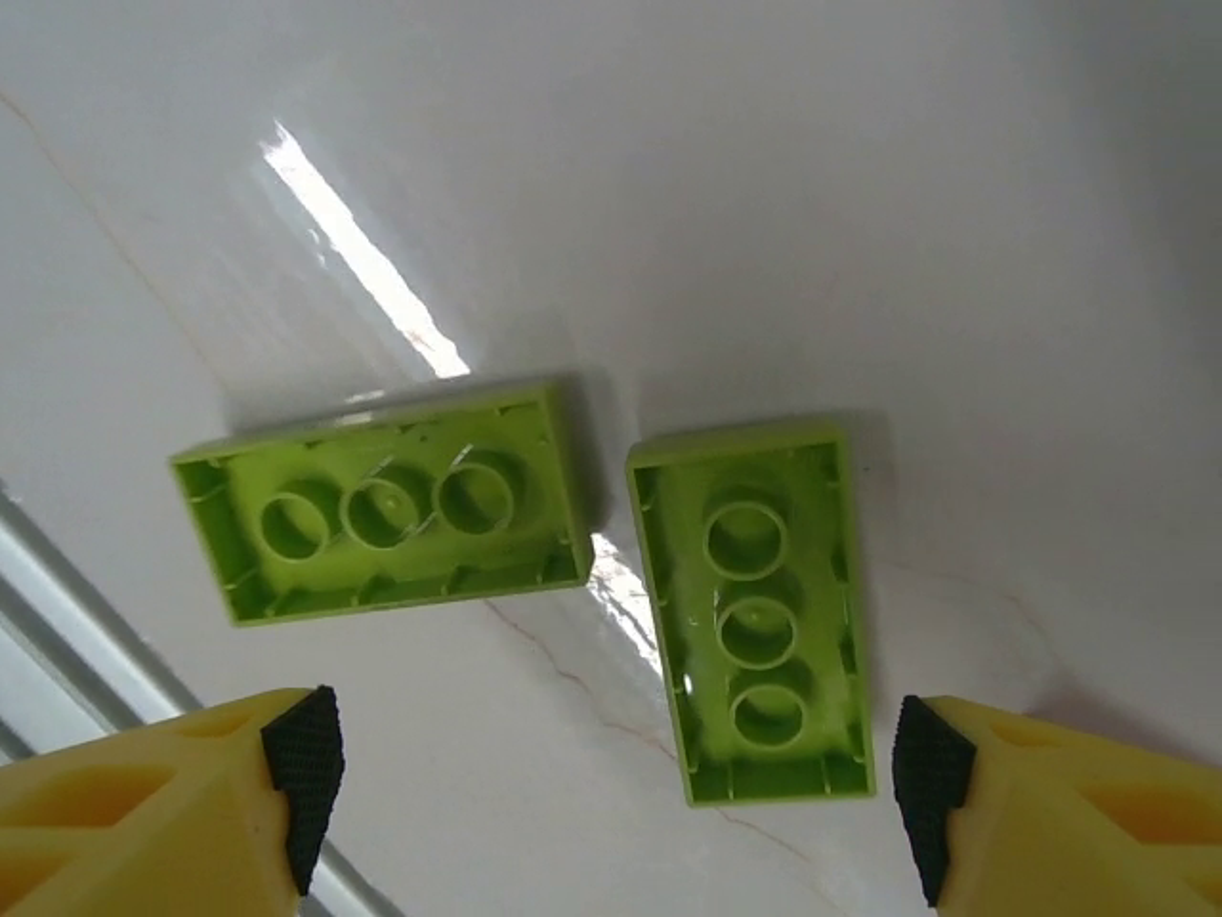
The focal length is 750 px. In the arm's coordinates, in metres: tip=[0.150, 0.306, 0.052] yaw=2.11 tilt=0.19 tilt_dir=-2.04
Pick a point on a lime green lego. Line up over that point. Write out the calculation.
Lime green lego: pixel (745, 511)
Going straight down, the gripper lands at: (639, 584)
Gap right in the image ≈ 0.017 m
Gap up in the image ≈ 0.018 m
Image right, in the arm's axes = (cos(yaw), sin(yaw)) = (cos(2.11), sin(2.11)) = (-0.513, 0.858)
Image up, in the arm's axes = (-sin(yaw), cos(yaw)) = (-0.858, -0.513)
Move = gap right × image right + gap up × image up = 0.017 × (-0.513, 0.858) + 0.018 × (-0.858, -0.513) = (-0.024, 0.005) m
New position = tip + move = (0.150, 0.306) + (-0.024, 0.005) = (0.126, 0.311) m
Length of the move = √((-0.024)² + 0.005²) = 0.025 m
Lined up before moving (within 0.02 m)? 0.025 ≥ 0.02, so no
